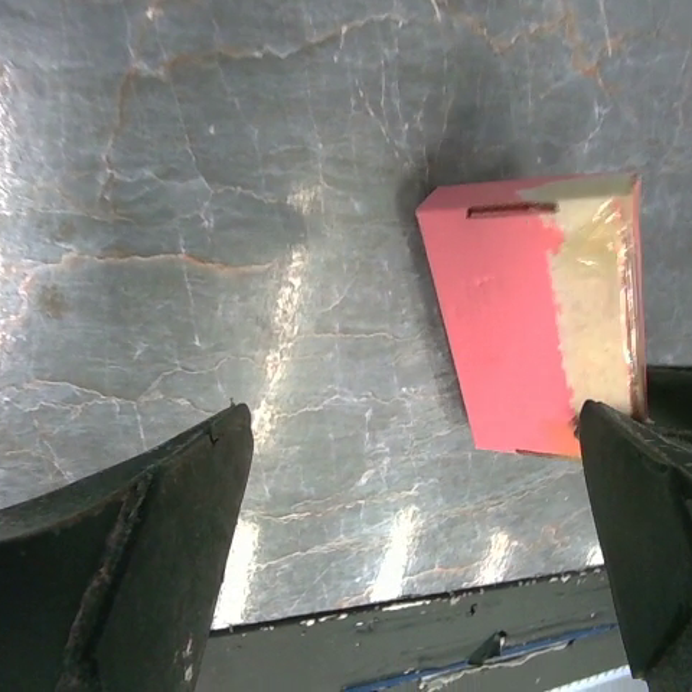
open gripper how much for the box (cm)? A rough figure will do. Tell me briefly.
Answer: That'd be about 8 cm.
